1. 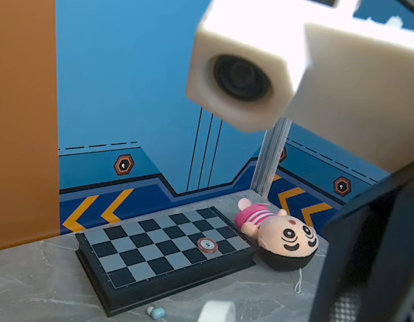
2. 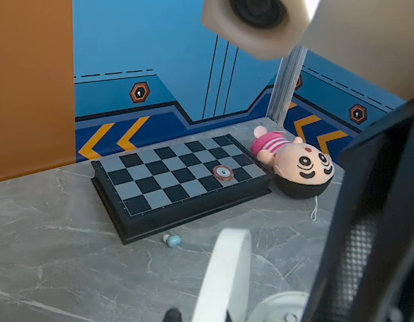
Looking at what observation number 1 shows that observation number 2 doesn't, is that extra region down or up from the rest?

up

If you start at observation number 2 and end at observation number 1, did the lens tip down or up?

up

